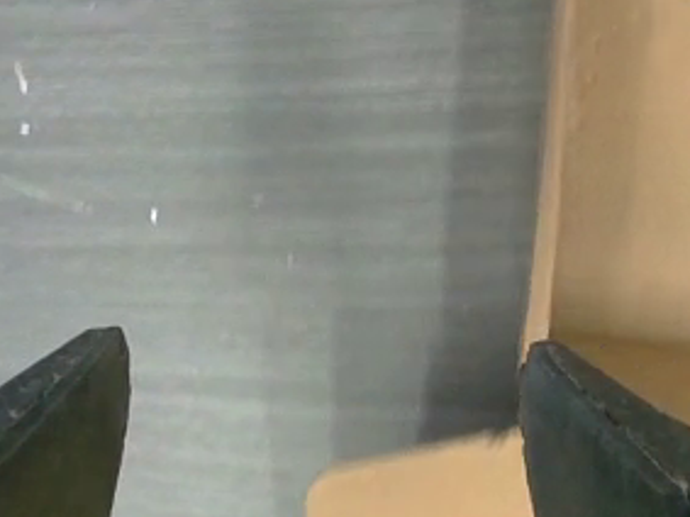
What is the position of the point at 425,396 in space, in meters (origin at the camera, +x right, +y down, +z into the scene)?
(0.026, 0.044, 0.307)

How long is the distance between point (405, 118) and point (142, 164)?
0.090 m

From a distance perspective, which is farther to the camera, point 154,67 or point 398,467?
point 154,67

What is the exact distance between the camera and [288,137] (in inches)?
12.03

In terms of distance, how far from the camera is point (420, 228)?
0.300 metres

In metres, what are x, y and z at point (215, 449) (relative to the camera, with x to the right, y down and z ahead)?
(-0.044, 0.065, 0.326)

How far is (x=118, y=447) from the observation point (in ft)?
0.474

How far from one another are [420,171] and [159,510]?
149mm

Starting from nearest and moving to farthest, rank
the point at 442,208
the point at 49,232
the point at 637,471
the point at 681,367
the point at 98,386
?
the point at 637,471, the point at 98,386, the point at 681,367, the point at 442,208, the point at 49,232

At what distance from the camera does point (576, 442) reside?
115 mm

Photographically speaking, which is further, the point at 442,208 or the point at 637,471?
the point at 442,208

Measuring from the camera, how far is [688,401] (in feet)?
0.816

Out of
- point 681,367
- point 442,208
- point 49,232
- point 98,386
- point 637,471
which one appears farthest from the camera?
point 49,232

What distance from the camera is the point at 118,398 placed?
0.472 ft

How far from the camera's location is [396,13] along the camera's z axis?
293 mm

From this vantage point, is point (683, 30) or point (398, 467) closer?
point (398, 467)

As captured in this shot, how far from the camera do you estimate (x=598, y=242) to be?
11.33 inches

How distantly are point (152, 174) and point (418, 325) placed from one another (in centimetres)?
10.1

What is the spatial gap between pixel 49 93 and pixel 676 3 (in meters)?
0.202

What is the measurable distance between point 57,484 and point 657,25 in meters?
0.225

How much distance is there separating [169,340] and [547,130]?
14.3 cm

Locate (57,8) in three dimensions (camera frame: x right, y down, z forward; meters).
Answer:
(-0.097, -0.084, 0.318)

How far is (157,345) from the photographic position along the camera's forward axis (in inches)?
12.84
